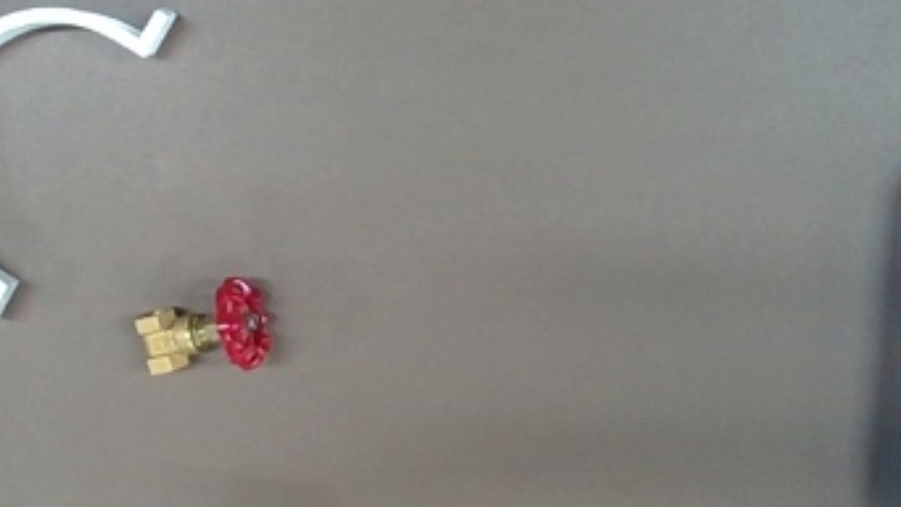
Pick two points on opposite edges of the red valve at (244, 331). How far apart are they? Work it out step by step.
Real size ≈ 5.0 cm
Edge pixels: (244, 278), (244, 368)
Size in pixels = 368 − 278 = 90 px
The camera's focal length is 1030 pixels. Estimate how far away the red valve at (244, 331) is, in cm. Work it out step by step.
Depth = focal length × real size ÷ size in pixels = 1030 × 5.0 ÷ 90 = 57.2 cm
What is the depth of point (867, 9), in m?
0.542
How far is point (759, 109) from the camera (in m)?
0.557
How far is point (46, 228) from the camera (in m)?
0.591
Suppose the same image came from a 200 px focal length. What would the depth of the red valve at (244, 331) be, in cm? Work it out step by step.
Depth = focal length × real size ÷ size in pixels = 200 × 5.0 ÷ 90 = 11.1 cm
